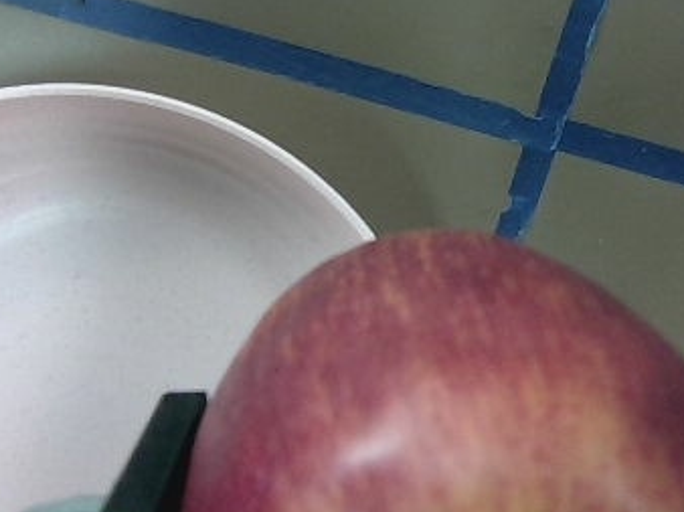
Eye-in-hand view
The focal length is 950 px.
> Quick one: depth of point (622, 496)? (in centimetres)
approx. 10.4 cm
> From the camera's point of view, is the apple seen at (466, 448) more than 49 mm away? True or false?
true
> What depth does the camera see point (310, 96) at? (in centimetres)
approx. 27.3 cm
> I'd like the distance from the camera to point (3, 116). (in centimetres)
approx. 25.2 cm
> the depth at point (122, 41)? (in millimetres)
approx. 268 mm
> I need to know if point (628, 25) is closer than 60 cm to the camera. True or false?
true
